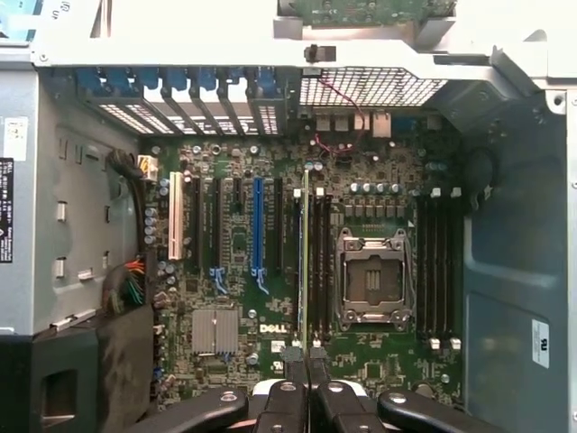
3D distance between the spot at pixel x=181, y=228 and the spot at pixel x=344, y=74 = 21 cm
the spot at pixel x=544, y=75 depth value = 21 cm
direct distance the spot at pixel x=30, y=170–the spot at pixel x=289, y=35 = 27 cm
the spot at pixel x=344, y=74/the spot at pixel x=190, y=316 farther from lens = the spot at pixel x=190, y=316
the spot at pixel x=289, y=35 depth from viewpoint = 36 cm
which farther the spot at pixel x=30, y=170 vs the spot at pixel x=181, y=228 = the spot at pixel x=181, y=228
